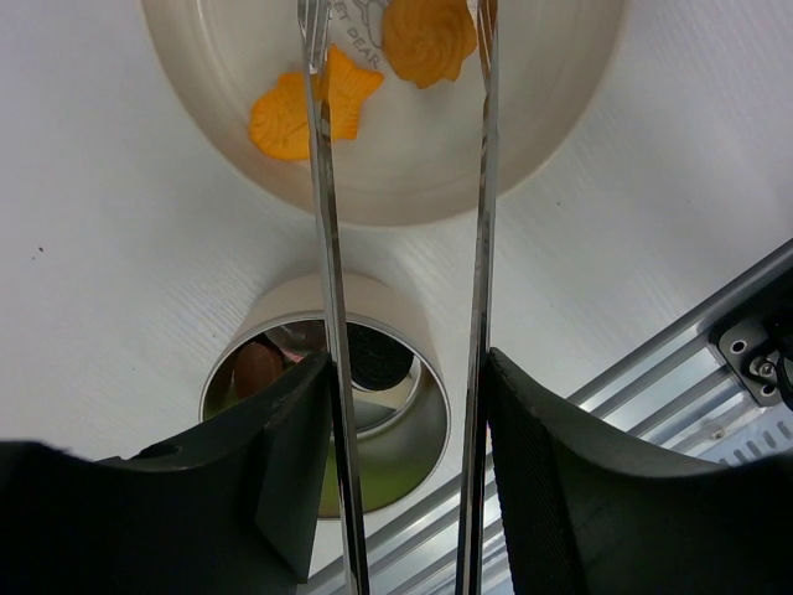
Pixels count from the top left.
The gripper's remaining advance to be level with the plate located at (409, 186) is 11.5 centimetres.
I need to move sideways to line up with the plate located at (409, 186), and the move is 0.1 centimetres to the right.
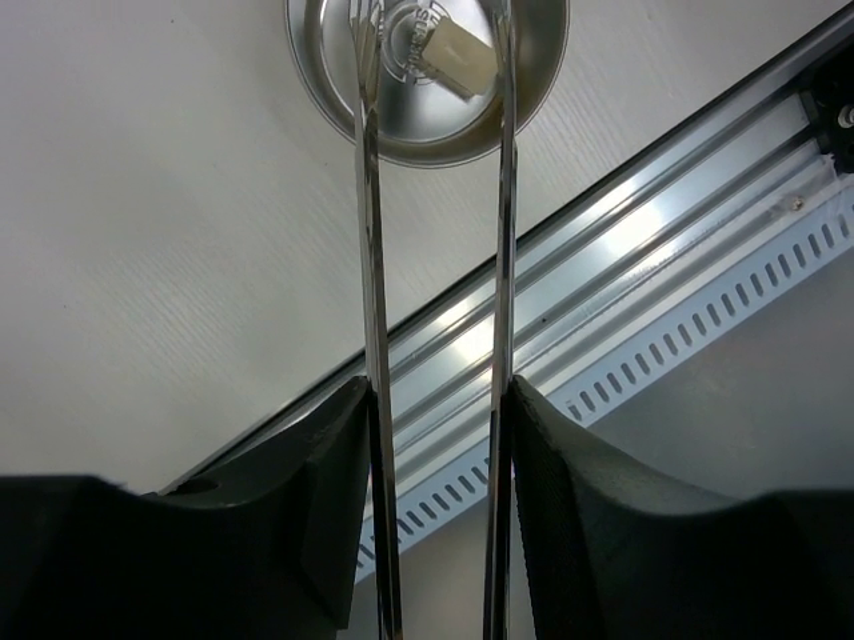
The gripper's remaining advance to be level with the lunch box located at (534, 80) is 16.2 centimetres.
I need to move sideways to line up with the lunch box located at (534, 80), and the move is 4.5 centimetres to the right.
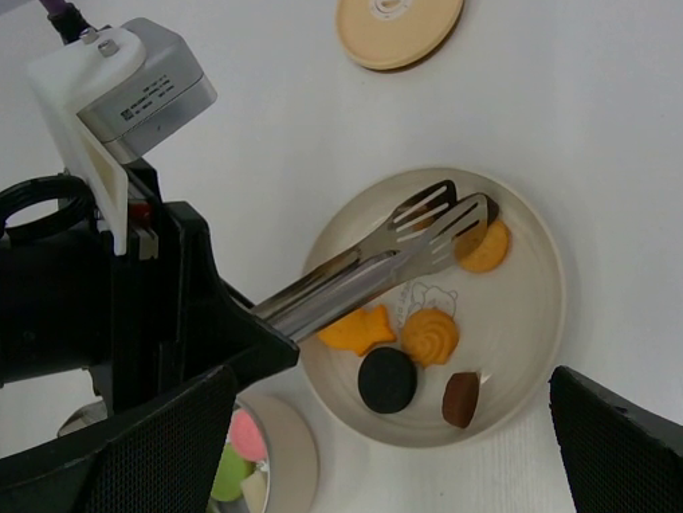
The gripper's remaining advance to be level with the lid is 37.6 centimetres.
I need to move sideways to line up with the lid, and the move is 0.6 centimetres to the right.
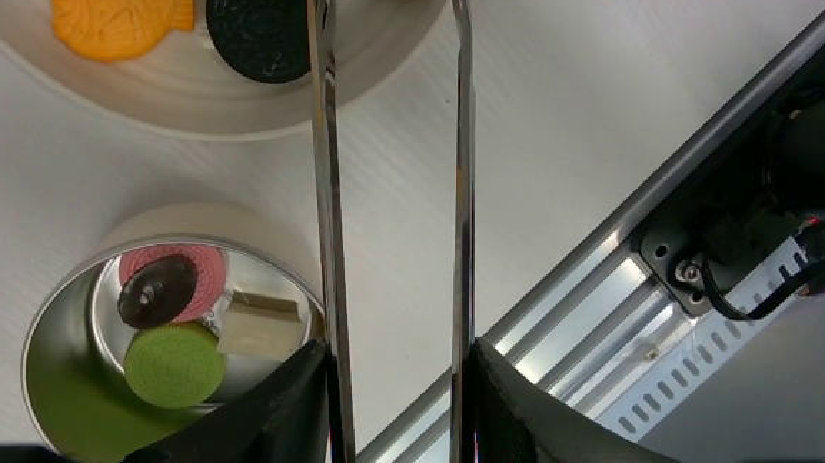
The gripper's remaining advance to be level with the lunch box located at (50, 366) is 3.0 centimetres.
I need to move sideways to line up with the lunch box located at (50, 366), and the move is 13.4 centimetres to the left.
